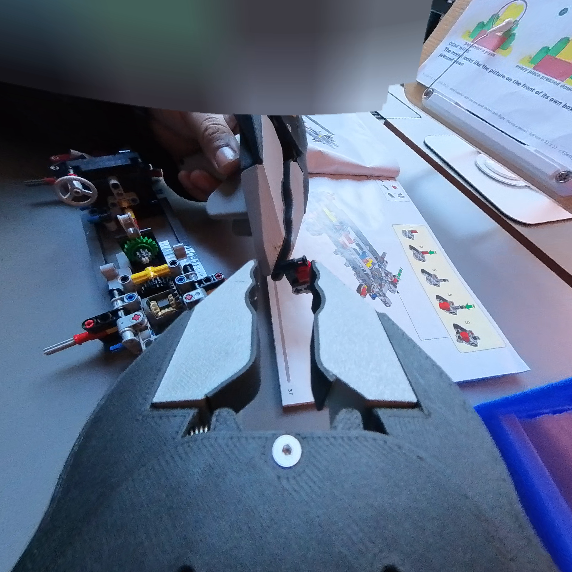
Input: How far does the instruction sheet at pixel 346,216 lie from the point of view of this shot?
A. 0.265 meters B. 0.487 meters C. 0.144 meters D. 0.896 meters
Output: A.
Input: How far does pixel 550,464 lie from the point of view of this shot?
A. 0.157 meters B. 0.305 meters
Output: A.
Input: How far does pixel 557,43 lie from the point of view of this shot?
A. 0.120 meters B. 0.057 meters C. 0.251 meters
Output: C.
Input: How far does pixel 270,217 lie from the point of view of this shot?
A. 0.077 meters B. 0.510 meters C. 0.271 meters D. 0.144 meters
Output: D.
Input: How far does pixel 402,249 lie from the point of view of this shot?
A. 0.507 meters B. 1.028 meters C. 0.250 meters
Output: C.
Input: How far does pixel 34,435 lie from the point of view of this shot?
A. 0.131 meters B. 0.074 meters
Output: A.
